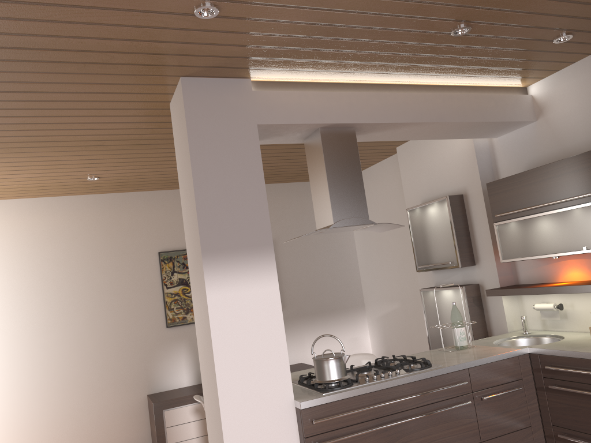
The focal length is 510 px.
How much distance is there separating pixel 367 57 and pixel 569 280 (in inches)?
84.3

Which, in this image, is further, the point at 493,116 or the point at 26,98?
the point at 493,116

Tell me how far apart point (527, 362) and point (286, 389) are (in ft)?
5.28

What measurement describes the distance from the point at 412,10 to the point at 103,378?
4.42m

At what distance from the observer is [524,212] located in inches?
138

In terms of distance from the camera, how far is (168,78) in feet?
9.06

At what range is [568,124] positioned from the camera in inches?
137

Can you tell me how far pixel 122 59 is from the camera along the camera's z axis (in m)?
2.48

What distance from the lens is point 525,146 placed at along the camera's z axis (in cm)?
384

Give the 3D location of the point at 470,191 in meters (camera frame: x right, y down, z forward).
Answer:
(1.44, -0.25, 4.21)

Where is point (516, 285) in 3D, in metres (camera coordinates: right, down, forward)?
(1.69, 0.49, 3.92)

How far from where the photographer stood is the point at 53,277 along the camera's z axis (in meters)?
5.04

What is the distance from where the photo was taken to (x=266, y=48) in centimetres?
258

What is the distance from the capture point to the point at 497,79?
3.53 metres

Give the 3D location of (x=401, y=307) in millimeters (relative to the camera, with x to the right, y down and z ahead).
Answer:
(1150, 925, 5525)

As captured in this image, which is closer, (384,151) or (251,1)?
(251,1)

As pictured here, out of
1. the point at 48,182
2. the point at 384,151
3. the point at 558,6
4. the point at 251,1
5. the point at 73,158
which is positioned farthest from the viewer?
the point at 384,151

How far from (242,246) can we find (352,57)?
1.20 meters

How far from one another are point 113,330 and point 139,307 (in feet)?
1.09

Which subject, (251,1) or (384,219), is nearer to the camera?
(251,1)

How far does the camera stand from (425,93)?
11.1ft

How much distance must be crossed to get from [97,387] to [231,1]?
13.8 ft

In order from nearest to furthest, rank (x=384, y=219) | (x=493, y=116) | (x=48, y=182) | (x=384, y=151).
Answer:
(x=493, y=116) < (x=48, y=182) < (x=384, y=151) < (x=384, y=219)
